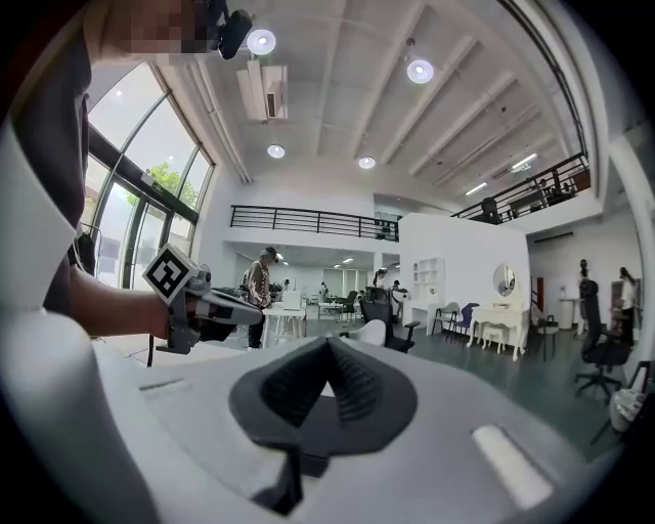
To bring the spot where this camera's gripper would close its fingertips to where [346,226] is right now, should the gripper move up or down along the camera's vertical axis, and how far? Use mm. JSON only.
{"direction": "up", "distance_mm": 1250}

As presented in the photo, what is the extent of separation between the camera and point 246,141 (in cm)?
439.7

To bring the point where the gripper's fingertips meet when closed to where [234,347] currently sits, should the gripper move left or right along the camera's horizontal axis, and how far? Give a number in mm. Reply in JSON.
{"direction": "left", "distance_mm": 1519}

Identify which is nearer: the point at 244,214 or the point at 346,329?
the point at 346,329

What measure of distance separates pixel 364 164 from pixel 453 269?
13.438 ft

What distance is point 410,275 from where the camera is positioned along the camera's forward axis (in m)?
4.57

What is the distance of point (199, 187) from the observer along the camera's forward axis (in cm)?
347.6

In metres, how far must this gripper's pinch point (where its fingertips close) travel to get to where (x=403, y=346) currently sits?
1.93

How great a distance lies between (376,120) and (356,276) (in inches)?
242.42

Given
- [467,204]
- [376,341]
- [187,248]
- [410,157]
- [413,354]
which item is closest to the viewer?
[376,341]

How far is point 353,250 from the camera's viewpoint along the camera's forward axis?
519.4 cm

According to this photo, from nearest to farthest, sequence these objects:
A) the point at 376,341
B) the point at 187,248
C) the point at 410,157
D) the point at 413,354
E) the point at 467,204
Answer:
the point at 376,341 < the point at 413,354 < the point at 187,248 < the point at 410,157 < the point at 467,204

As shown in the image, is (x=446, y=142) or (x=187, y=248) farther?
(x=446, y=142)

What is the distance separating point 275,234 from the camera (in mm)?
4836

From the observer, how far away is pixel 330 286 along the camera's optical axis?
6719 millimetres

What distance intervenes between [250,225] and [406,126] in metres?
6.24

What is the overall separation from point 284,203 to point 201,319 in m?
5.58

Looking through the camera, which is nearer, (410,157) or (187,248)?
(187,248)

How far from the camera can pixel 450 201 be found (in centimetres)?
641.4

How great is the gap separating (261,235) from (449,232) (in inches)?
214.76

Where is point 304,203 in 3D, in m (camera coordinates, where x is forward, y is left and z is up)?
(5.287, 0.824, 2.039)

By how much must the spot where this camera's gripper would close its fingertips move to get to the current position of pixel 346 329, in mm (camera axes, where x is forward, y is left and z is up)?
(3902, -523, -1835)

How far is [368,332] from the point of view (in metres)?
1.56

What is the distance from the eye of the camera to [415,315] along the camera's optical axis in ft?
12.44

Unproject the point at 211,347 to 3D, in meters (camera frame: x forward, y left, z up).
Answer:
(1.925, 1.853, -1.393)

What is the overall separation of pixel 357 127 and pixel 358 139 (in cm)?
44.9

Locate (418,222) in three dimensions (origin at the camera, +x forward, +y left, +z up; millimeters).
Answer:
(4504, -2922, 1218)
